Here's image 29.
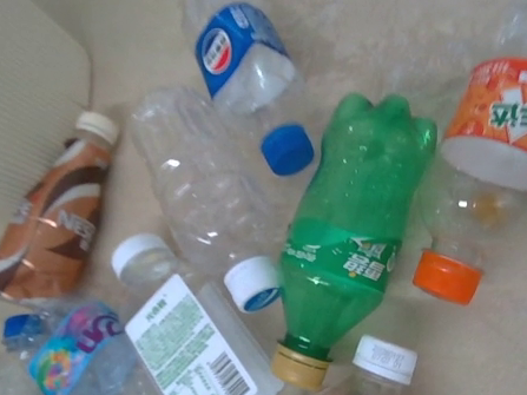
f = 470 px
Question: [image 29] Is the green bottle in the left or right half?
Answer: Right

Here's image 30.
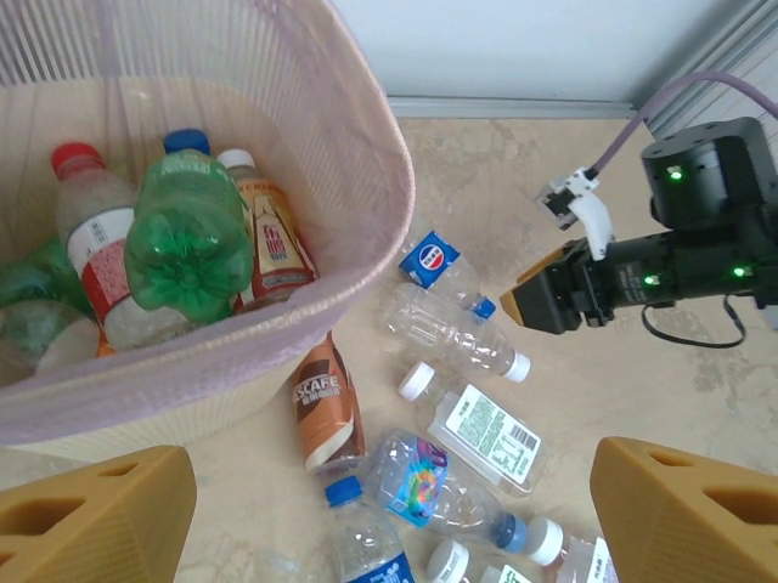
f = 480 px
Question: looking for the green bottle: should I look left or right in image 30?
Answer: Left

